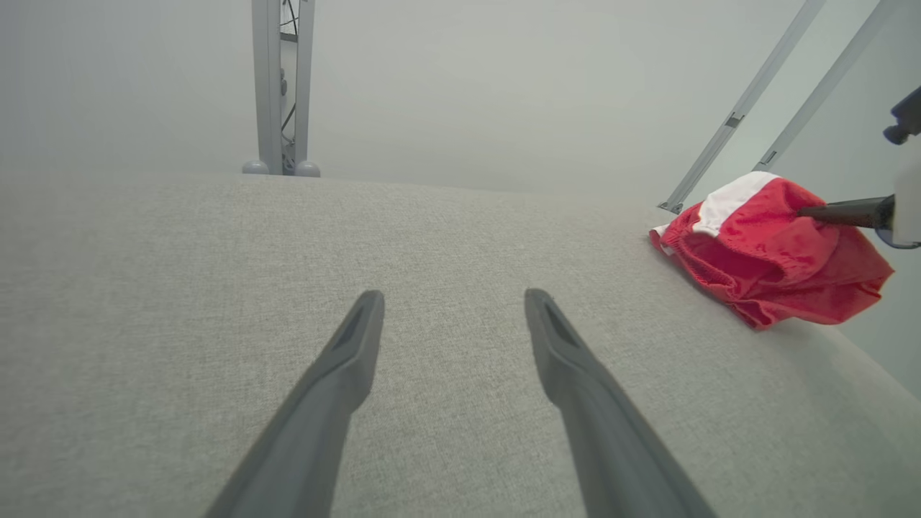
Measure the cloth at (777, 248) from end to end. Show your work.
True span ≈ 13.0 cm
Edge pixels: (729, 307), (819, 198)
Span in pixels = √((819 − 729)² + (307 − 198)²) = 141 px
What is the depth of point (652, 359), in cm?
23.3
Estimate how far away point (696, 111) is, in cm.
80.9
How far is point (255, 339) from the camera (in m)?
0.166
